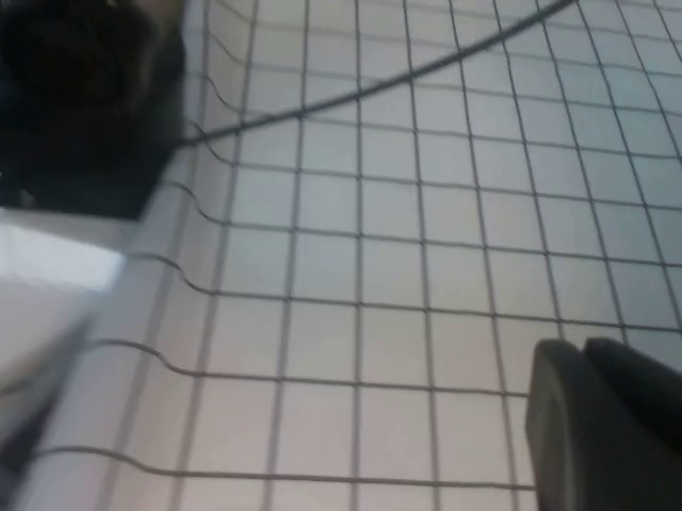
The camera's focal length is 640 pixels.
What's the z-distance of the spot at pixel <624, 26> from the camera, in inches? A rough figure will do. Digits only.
23
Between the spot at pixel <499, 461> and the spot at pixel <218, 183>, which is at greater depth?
spot at pixel <218, 183>
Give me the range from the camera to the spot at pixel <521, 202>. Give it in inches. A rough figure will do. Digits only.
17
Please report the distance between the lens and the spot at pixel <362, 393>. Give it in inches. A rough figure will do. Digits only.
13
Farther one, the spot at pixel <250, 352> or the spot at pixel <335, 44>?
spot at pixel <335, 44>
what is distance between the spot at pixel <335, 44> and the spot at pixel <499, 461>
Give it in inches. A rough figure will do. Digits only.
13
